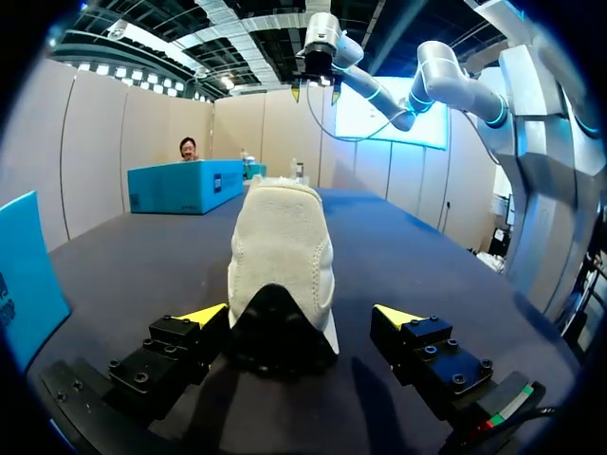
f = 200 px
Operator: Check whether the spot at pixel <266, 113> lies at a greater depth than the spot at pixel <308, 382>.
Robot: Yep
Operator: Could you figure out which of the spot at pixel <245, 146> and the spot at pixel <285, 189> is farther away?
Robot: The spot at pixel <245, 146>
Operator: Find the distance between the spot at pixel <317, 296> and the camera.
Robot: 0.10 meters
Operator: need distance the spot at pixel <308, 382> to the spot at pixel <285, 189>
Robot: 0.13 meters
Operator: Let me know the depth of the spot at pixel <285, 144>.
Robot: 2.29 meters
